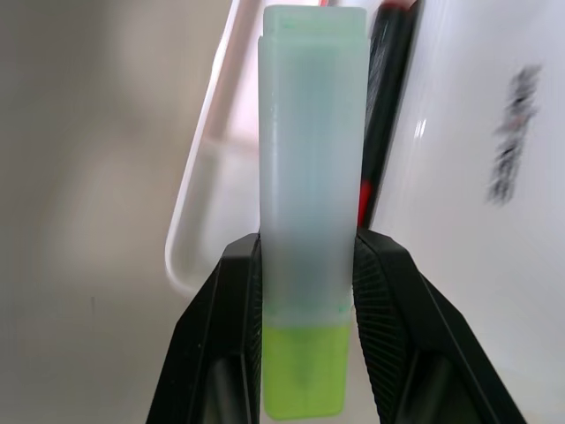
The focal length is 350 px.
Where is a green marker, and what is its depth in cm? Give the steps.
Location: (312, 48)
Endpoints: (260, 212), (357, 212)
Size in pixels = 357 - 260 = 97 px
Physical size ≈ 2.4 cm
Depth = focal length * physical size / size in pixels = 350 * 2.4 / 97 = 8.7 cm
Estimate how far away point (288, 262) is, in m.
0.088
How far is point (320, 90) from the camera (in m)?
0.081
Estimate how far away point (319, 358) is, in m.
0.093
